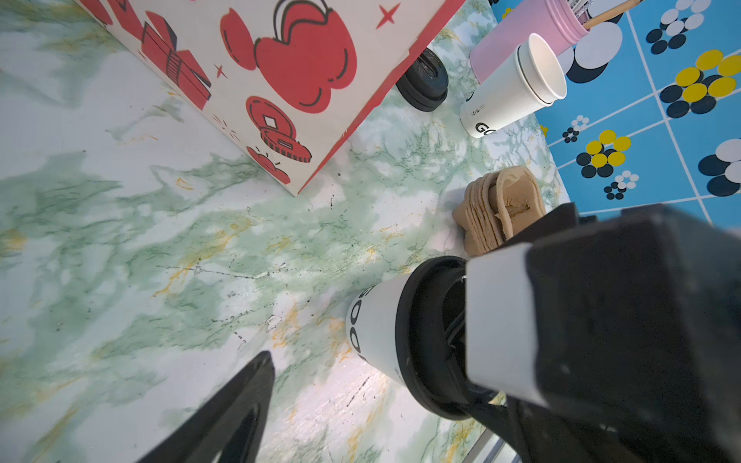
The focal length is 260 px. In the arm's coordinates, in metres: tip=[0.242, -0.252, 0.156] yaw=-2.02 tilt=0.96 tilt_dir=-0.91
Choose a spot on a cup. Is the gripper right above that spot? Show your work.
Cup: at (526, 84)
Where the gripper would land: (383, 364)
Error right in the image ≈ 0.230 m
Error up in the image ≈ 0.274 m
Image right, in the arm's axes = (cos(yaw), sin(yaw)) = (cos(-2.02), sin(-2.02)) = (-0.434, -0.901)
Image up, in the arm's axes = (-sin(yaw), cos(yaw)) = (0.901, -0.434)
Move = error right × image right + error up × image up = 0.230 × (-0.434, -0.901) + 0.274 × (0.901, -0.434) = (0.147, -0.326) m
New position = tip + move = (0.242, -0.252) + (0.147, -0.326) = (0.389, -0.578) m
Distance to move = √(0.147² + (-0.326)²) = 0.358 m
Lined up (within 0.02 m)? 0.358 ≥ 0.02, so no
